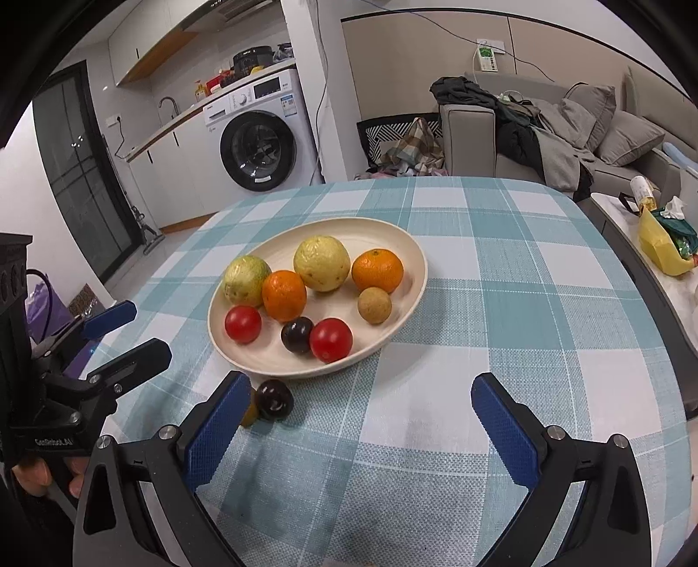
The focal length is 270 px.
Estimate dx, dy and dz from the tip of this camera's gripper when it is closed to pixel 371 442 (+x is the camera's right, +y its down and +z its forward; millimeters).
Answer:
(5, 46, 12)

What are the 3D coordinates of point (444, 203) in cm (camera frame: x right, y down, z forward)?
(11.3, -13.5, 33.4)

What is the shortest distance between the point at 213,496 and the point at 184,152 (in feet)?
6.226

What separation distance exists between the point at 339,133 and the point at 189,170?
3.489ft

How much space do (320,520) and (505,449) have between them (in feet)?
0.351

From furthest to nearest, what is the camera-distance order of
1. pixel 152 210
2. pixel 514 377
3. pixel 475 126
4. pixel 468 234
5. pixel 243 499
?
1. pixel 152 210
2. pixel 475 126
3. pixel 468 234
4. pixel 514 377
5. pixel 243 499

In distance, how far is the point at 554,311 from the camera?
0.178 m

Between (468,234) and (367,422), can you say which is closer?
(367,422)

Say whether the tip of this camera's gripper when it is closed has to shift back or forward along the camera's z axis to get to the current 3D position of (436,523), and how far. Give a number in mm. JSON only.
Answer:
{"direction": "back", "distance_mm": 30}

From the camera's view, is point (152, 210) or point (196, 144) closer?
point (196, 144)

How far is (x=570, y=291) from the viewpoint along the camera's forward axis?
0.188 m

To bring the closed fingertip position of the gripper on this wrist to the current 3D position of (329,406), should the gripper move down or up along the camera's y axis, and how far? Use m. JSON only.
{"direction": "down", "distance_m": 0.031}

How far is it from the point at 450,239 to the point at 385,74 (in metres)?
1.588

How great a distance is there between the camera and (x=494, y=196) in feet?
1.091

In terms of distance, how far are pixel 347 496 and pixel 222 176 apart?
5.690ft

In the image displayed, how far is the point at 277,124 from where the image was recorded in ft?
3.364

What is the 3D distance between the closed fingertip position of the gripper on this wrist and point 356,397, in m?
0.044

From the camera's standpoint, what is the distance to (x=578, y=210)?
0.283 m

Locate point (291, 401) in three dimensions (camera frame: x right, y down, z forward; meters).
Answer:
(-0.044, 0.063, 0.157)

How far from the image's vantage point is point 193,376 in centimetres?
19.7

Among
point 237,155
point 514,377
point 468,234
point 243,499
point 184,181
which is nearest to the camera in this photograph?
point 243,499

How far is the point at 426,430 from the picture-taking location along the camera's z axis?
5.54 inches

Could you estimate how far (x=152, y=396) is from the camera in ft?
0.608

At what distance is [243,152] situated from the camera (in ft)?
4.051

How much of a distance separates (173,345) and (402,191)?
0.373m

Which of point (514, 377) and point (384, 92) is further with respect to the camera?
point (384, 92)

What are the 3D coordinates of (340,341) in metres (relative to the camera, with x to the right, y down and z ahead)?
(-0.013, 0.025, 0.168)
